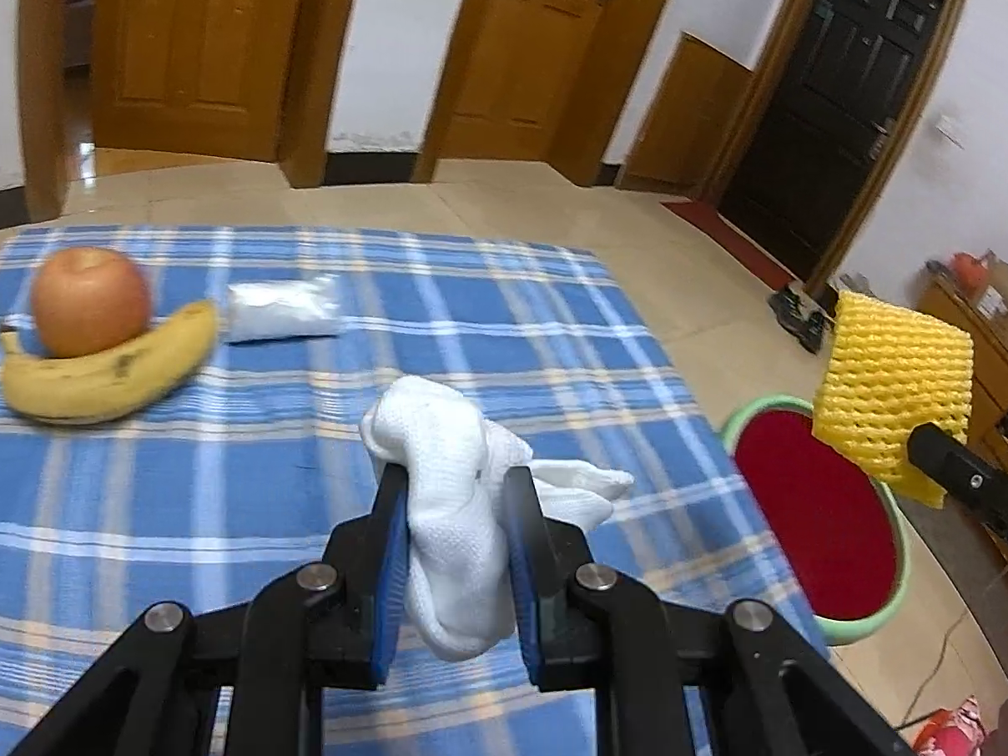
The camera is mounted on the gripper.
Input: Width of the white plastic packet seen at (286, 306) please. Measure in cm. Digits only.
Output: 3.4
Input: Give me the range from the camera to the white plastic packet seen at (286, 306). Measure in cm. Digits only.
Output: 28.7
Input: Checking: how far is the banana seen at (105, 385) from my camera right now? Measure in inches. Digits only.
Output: 8.1
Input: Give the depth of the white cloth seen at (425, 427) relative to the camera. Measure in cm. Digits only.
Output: 11.0
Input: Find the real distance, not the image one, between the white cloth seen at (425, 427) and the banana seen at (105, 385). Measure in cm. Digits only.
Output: 19.1
